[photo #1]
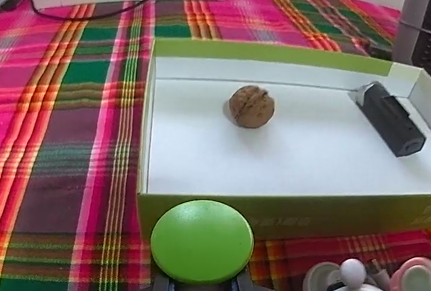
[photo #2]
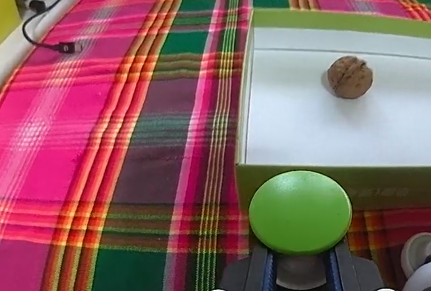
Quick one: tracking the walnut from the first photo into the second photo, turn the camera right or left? right
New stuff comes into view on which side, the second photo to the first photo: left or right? right
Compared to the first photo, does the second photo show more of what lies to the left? yes
